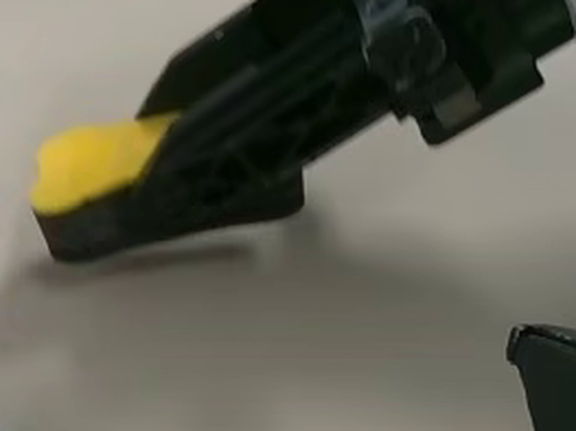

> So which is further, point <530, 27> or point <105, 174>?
Point <105, 174>
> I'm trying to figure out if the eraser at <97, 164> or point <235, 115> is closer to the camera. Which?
Point <235, 115>
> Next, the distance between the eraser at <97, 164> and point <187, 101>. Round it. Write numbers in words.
Three centimetres
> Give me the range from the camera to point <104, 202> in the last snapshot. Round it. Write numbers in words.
Twenty centimetres
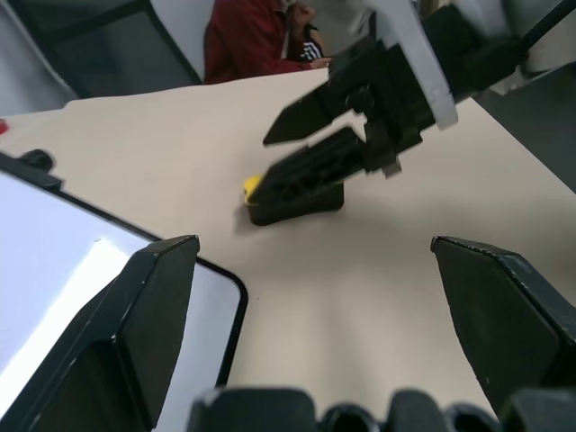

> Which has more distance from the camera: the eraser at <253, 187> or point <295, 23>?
Point <295, 23>
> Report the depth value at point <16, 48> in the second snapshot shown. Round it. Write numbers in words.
Eighty-nine centimetres
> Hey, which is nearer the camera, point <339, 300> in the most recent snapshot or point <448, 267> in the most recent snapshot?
Point <448, 267> in the most recent snapshot
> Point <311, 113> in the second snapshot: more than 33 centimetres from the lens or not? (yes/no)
No
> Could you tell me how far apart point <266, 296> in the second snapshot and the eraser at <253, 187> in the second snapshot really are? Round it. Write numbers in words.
Eight centimetres
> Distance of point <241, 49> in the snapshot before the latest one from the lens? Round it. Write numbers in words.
Twenty centimetres
